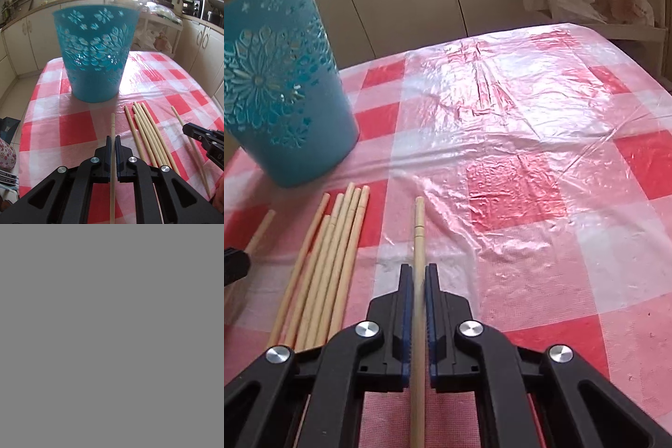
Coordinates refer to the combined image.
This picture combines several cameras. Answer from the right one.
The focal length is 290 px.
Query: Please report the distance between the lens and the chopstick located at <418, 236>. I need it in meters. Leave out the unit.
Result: 0.153
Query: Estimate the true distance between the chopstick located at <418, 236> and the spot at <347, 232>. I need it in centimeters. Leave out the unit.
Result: 5.3
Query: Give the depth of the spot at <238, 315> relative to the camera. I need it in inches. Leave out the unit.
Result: 5.9
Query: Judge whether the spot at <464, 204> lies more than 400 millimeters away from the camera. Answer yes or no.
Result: No
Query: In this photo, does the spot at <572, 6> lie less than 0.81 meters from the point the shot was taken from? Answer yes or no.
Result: Yes
